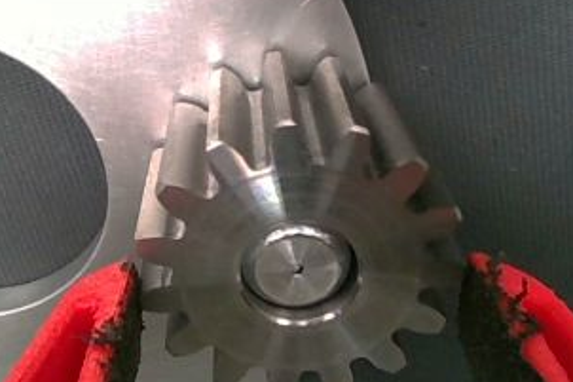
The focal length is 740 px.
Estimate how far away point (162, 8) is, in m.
0.107
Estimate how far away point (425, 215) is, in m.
0.088
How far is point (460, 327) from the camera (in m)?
0.096
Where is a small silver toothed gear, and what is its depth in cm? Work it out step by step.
Pixel: (291, 248)
Endpoints: (136, 237), (456, 209)
Span in pixels = √((456 - 136)² + (237 - 209)²) = 321 px
Actual span ≈ 3.9 cm
Distance = focal length · actual span / span in pixels = 740 · 3.9 / 321 = 9.0 cm
